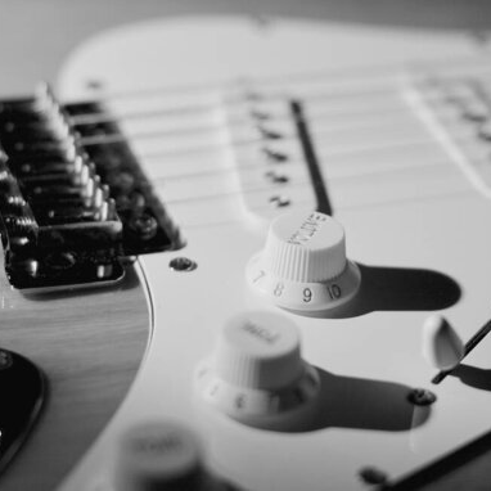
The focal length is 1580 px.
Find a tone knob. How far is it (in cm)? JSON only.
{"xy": [258, 372], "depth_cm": 31.3}
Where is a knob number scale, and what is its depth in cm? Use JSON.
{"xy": [305, 264], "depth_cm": 34.7}
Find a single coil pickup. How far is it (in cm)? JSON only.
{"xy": [480, 139], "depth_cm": 43.0}
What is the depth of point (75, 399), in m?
0.32
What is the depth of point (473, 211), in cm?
39.4
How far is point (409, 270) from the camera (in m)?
0.37
